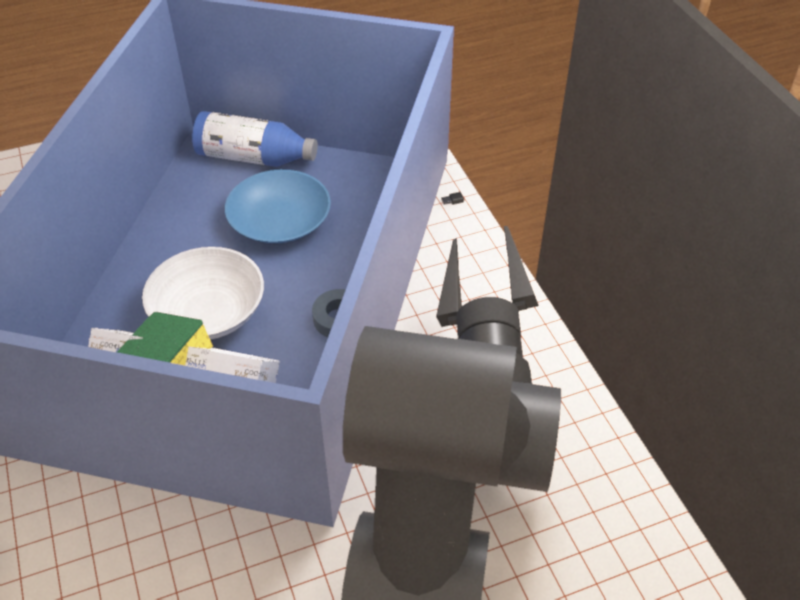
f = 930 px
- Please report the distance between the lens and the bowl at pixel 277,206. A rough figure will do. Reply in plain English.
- Seen from the camera, the bowl at pixel 277,206 lies at a depth of 1.3 m.
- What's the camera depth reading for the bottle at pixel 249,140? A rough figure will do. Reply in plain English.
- The bottle at pixel 249,140 is at a depth of 1.3 m.
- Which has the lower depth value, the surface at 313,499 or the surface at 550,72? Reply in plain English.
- From the camera's viewpoint, the closer of the surface at 313,499 and the surface at 550,72 is the surface at 313,499.
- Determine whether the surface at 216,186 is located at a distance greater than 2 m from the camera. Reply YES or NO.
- NO.
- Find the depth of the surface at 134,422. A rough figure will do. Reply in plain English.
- The distance from the camera to the surface at 134,422 is 0.9 m.
